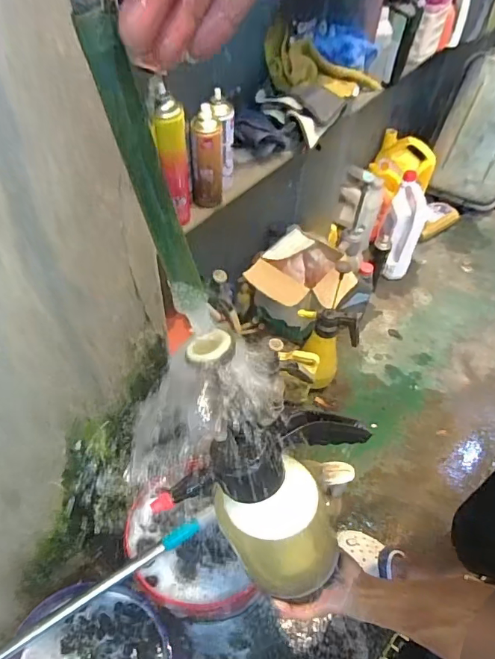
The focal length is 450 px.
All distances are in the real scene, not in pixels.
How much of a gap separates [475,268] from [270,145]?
42.80 inches

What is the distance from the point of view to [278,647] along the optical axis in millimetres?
896

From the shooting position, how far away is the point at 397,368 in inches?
60.82

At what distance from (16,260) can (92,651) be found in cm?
68.7

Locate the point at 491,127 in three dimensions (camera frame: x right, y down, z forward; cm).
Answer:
(87.0, -65.2, 193.6)

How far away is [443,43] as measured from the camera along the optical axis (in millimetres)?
1639

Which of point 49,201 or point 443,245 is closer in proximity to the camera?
point 49,201

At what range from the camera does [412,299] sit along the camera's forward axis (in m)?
1.761

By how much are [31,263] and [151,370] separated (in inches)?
11.04

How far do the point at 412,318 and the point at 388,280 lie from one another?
0.179 meters

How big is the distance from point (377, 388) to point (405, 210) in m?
0.645

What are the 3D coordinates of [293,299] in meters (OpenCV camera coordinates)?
(0.122, -0.048, 1.315)

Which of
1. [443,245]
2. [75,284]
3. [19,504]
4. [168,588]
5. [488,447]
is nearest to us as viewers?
[75,284]

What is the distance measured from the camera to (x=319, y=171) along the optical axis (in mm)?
1763

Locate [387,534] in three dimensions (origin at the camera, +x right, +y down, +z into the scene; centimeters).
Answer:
(38.9, 57.5, 115.0)

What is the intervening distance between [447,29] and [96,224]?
1489mm

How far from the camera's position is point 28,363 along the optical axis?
0.505 metres

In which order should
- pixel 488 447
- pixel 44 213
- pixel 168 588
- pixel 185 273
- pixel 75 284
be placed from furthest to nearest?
pixel 488 447
pixel 168 588
pixel 75 284
pixel 44 213
pixel 185 273

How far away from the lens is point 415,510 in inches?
47.49

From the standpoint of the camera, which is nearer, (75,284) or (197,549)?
(75,284)

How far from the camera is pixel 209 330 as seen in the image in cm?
37.8

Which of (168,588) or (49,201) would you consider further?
(168,588)

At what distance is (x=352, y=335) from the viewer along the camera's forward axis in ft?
4.412
